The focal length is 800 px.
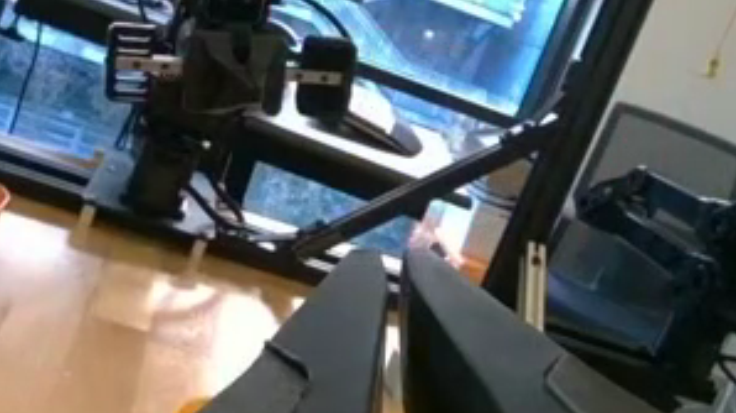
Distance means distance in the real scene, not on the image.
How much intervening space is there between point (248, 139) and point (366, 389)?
1.120 metres

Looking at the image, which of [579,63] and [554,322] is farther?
[554,322]

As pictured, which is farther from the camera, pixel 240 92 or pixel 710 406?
pixel 710 406

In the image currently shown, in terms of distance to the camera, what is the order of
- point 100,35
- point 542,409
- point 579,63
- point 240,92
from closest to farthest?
point 542,409 < point 240,92 < point 579,63 < point 100,35

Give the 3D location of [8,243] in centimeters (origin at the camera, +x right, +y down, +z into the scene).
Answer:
(-28.7, 2.9, 62.3)

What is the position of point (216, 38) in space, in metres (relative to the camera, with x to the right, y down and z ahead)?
(-0.114, -0.126, 0.585)

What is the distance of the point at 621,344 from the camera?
934 millimetres

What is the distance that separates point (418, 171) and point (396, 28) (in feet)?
8.405

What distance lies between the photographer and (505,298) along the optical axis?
0.839 m

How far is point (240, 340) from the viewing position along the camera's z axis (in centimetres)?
62.3

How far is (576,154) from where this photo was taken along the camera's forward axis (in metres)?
0.807

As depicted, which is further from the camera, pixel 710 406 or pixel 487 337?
pixel 710 406

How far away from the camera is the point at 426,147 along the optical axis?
150.2 centimetres

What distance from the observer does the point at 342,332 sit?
79mm

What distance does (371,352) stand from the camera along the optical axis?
75mm

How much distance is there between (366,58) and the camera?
3.689 m

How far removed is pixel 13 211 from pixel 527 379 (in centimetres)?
69.5

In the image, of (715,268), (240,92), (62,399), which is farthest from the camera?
(715,268)

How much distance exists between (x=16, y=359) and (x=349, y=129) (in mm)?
879

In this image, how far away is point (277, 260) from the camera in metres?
0.783

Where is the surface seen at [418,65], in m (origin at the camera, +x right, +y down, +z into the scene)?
(0.232, -0.665, 3.742)

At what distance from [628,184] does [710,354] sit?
0.230 m
